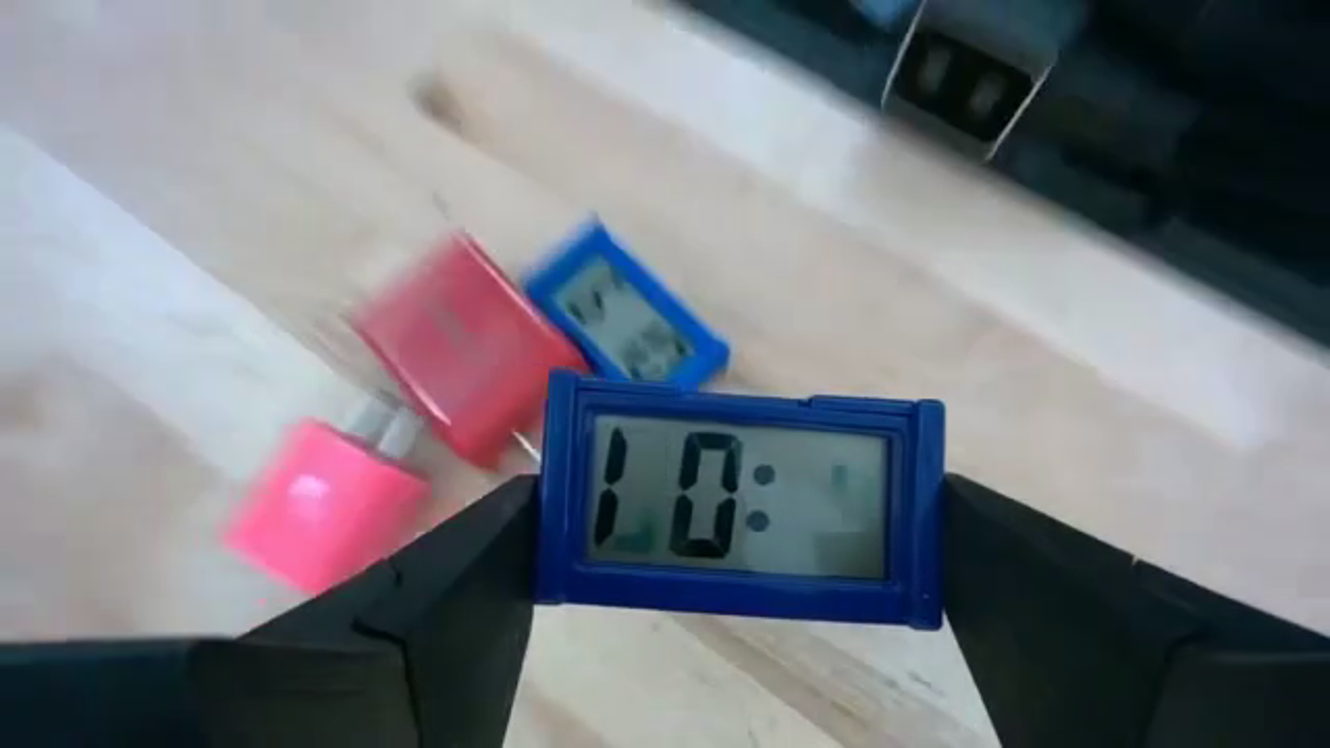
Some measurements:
**Question:** Suppose the image is a map with north at the bottom. Is the red plug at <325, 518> north of the small blue clock at <645, 341>?
**Answer:** Yes.

**Question:** To help someone find the red plug, should I tell them to look left of the blue digital clock at <736, 505> in the image?
**Answer:** Yes.

**Question:** After a horizontal flip of this frame, like a selfie preview, where would the red plug appear: right or left?
**Answer:** Right.

**Question:** Would the red plug take up more of the picture if it were relocated to the blue digital clock at <736, 505>'s position?
**Answer:** Yes.

**Question:** If two balls were rolled at equal speed straight from the camera, one to the blue digital clock at <736, 505> and one to the red plug, which object would be hit later, the red plug or the blue digital clock at <736, 505>?
**Answer:** The red plug.

